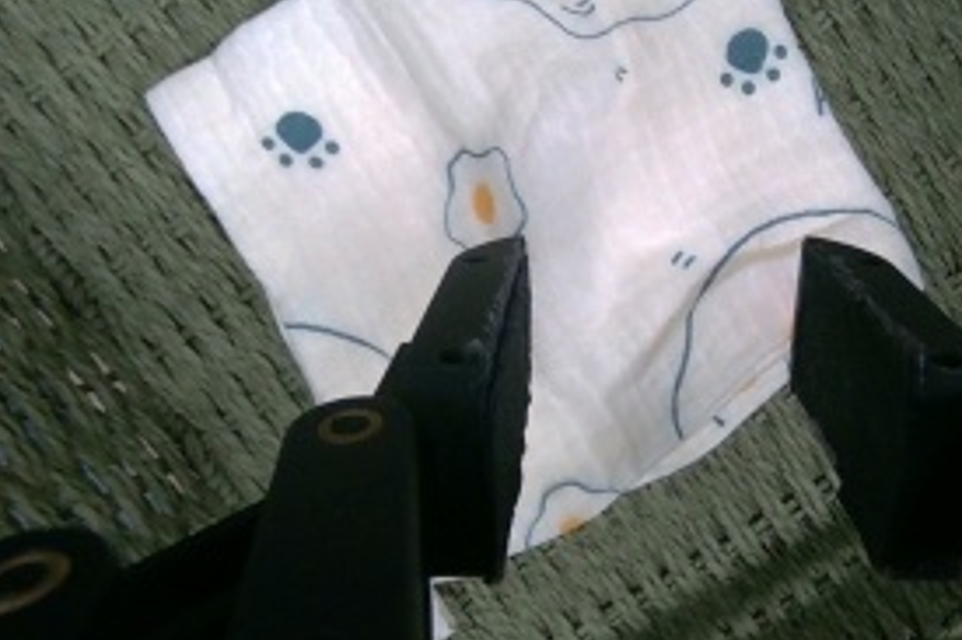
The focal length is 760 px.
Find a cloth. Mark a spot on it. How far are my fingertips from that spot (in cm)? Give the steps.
Where the fingertips would meet: pixel (663, 302), depth ≈ 11.4 cm
Cloth: pixel (529, 75), depth ≈ 18.0 cm
Ahead = object depth - fingertip depth = 18.0 - 11.4 = 6.6 cm
Right of the fingertips ≈ -2.6 cm
Down from the fingertips ≈ -4.9 cm
Straight-line distance = √(ahead² + right² + down²) = √(6.6² + (-2.6)² + (-4.9)²) = 8.6 cm
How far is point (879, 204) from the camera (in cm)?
18.8
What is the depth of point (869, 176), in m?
0.19
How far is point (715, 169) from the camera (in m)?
0.19
